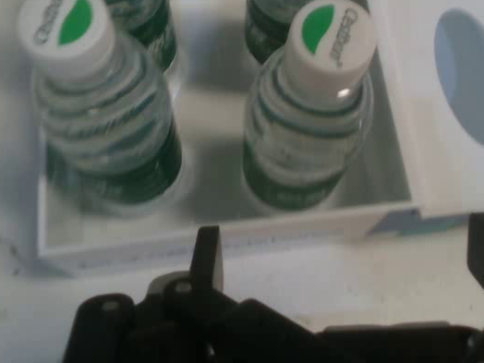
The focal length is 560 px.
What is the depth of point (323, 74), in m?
0.196
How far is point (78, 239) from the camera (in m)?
0.337
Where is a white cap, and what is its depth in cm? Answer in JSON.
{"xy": [66, 30], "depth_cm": 19.2}
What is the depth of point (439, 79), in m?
0.324
